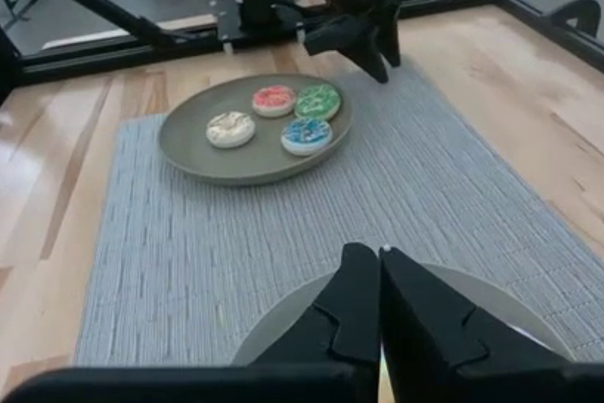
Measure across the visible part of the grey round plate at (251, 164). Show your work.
Real size ≈ 19.5 cm
Edge pixels: (161, 149), (352, 111)
Size in the image = √((352 - 161)² + (149 - 111)²) = 195 px
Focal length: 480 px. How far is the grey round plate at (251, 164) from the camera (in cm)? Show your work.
Depth = focal length × real size / size in the image = 480 × 19.5 / 195 = 48.0 cm
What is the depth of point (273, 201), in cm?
41.7
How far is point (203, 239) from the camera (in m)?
0.386
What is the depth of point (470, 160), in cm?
43.8
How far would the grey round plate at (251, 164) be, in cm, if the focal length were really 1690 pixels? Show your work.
Depth = focal length × real size / size in the image = 1690 × 19.5 / 195 = 169.0 cm
